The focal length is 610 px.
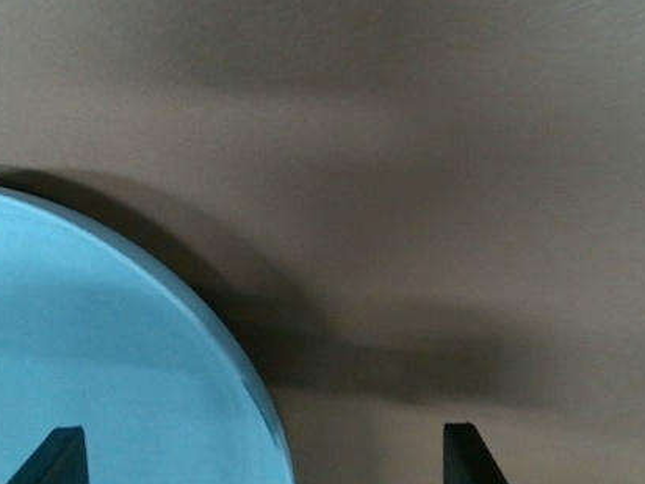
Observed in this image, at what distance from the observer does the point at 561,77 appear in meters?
0.145

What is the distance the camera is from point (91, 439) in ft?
0.751

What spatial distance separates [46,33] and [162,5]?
3.7 cm

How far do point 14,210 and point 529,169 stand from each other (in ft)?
0.509

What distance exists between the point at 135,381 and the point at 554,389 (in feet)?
0.451

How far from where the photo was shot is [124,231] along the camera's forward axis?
0.620 ft

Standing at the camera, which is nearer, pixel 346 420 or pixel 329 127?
pixel 329 127

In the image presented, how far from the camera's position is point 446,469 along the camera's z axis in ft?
0.480

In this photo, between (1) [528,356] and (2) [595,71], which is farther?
(1) [528,356]

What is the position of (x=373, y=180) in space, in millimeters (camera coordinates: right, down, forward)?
(14, -17, 166)

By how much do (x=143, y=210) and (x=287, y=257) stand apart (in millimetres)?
47

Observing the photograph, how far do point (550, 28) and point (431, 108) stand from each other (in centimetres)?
3.3

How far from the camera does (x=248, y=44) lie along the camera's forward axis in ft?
0.513

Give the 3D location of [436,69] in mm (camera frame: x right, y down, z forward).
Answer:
(28, -43, 150)

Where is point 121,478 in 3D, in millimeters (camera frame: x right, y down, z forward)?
(-77, 90, 234)

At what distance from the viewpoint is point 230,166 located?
0.565 feet

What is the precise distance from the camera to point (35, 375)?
0.726ft

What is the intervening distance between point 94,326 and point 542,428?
14.8 centimetres

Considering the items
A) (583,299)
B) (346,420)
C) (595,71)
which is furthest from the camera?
(346,420)

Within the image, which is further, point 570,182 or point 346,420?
point 346,420

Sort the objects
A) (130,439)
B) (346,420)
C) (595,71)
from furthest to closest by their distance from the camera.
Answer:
1. (130,439)
2. (346,420)
3. (595,71)

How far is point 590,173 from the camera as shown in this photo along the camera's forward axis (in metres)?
0.153

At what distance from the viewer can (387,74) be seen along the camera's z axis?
15.3 cm
